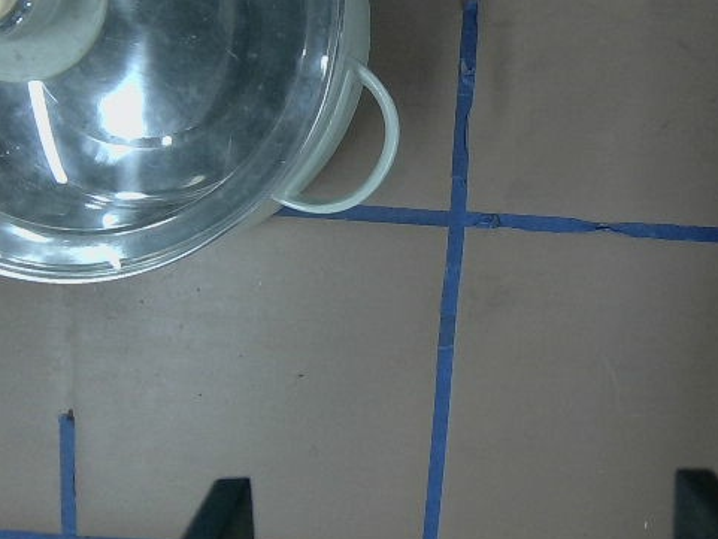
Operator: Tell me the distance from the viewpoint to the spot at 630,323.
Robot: ~439 mm
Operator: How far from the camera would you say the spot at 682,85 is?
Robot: ~405 mm
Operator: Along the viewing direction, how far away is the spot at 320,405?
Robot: ~467 mm
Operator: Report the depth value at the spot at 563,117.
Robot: ~415 mm
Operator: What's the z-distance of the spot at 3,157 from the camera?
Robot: ~345 mm
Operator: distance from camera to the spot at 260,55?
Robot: ~370 mm
